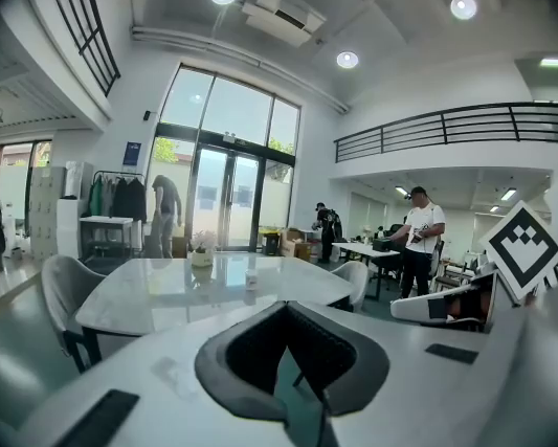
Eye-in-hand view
> If I'm looking through this camera, how far away is the container near (x=250, y=281)? Tell me briefly.
Depth: 0.62 m.
> Estimate how far from the lens the spot at (x=369, y=116) is. Tell me briefly.
I'd say 3.53 m.
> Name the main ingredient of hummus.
Chickpeas
> Figure out whether the spot at (x=316, y=185) or the spot at (x=193, y=183) is nearer the camera. Tell me briefly.
It's the spot at (x=193, y=183).
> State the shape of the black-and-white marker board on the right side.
It is a square turned on its corner, like a diamond.
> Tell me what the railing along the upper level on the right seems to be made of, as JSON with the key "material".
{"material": "metal"}
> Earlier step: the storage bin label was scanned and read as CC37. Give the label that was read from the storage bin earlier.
The storage bin label was read as CC37.
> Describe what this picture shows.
A wide-angle view of a bright, high-ceilinged indoor space with white tables and chairs, tall glass doors, a railed upper level and a few people standing in the background.
> How much distance separates the camera from the spot at (x=385, y=143)? Tell me briefly.
Roughly 3.18 m from the viewpoint.
